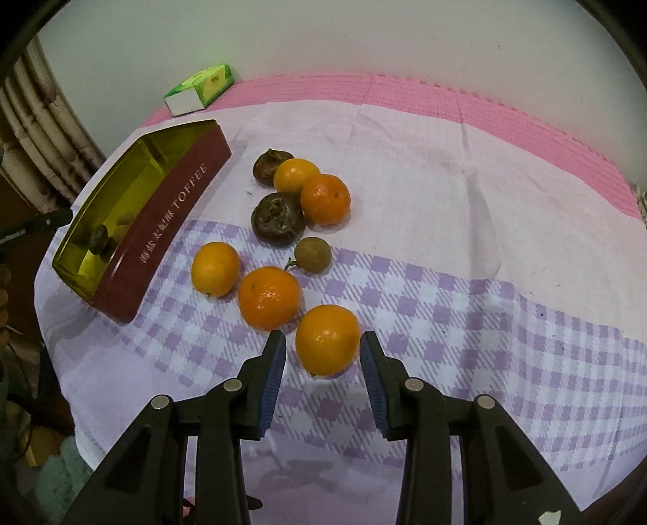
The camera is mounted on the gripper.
Width across the shrivelled dark fruit @ (277,218), please.
A. 0.039 meters
B. 0.024 meters
Answer: A.
How far is the stem @ (292,263) from where the picture was taken?
A. 0.285 meters
B. 0.172 meters
Answer: B.
How far away from the viewer does the shrivelled dark fruit @ (277,218) sit?
A. 0.041 meters
B. 0.085 meters
C. 0.367 meters
D. 0.176 meters
Answer: D.
